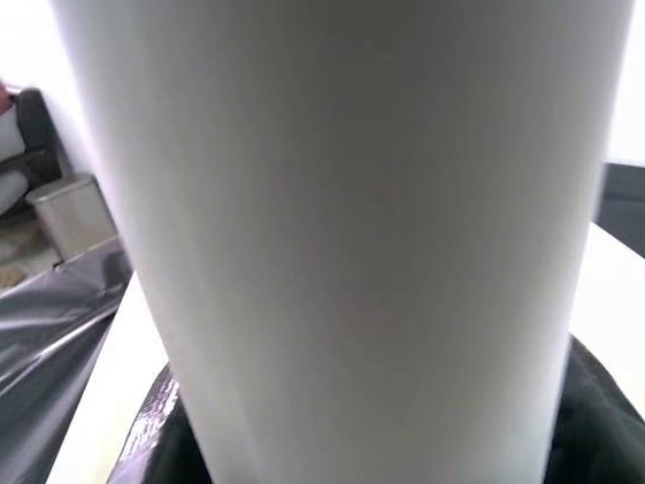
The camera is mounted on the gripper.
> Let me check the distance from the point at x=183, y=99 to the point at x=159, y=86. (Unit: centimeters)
0.3 cm
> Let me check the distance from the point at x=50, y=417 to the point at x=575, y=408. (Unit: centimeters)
34.0 cm
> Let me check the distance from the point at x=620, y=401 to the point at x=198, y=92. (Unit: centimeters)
6.7 cm
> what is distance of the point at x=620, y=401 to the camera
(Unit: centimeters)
6.4 cm
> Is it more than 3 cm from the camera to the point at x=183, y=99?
yes
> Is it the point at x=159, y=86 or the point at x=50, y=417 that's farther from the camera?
the point at x=50, y=417
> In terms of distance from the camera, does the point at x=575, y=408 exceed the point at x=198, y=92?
yes
